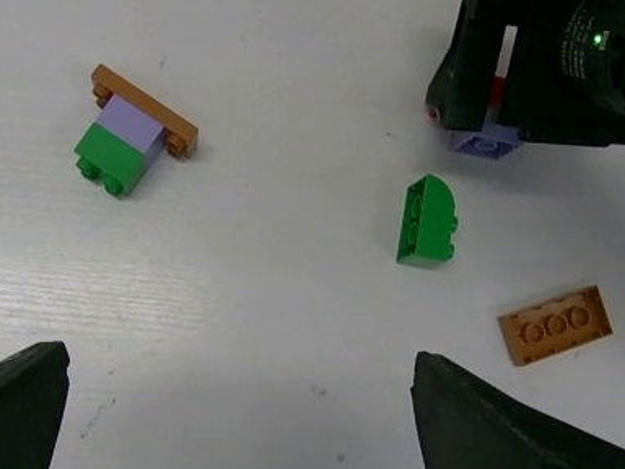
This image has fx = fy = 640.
Which of the purple brick at (134, 126) or the green brick at (430, 220) does not have the other one to its right, from the camera's view?
the green brick
Between the green brick at (430, 220) and the purple brick at (134, 126), which has the larger pixel column number, counting from the image's left edge: the green brick at (430, 220) or the purple brick at (134, 126)?
the green brick
Sweeping upward from the bottom border of the picture, would the purple brick at (134, 126) be reached before the green brick at (430, 220)?
no
